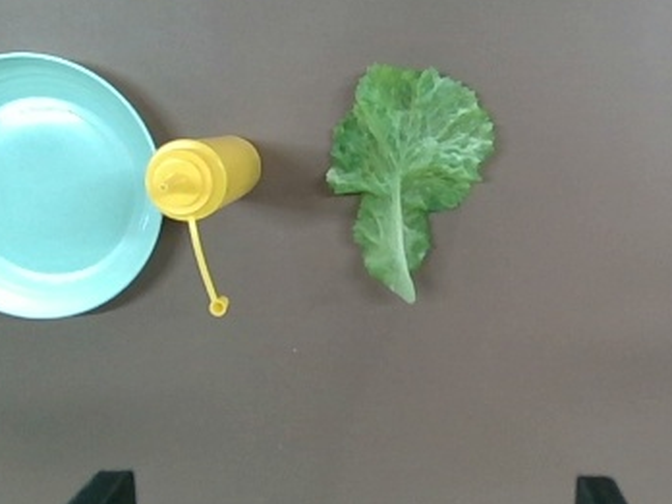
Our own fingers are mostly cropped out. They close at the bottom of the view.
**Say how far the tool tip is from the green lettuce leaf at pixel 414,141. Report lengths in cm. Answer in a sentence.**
The separation between the fingertips and the green lettuce leaf at pixel 414,141 measures 40.5 cm.

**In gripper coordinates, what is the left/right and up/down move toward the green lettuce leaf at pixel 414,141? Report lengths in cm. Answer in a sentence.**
To center the green lettuce leaf at pixel 414,141 on the tool axis, the gripper moves 1.6 cm right and 7.3 cm up.

